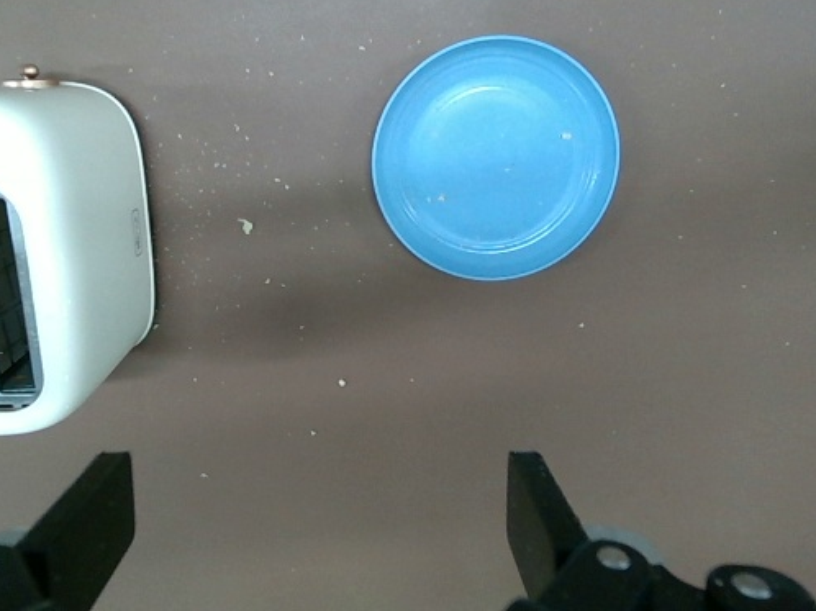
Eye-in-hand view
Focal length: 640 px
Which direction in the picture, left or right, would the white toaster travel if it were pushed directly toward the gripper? Right.
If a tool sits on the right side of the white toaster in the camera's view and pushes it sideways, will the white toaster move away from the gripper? Yes.
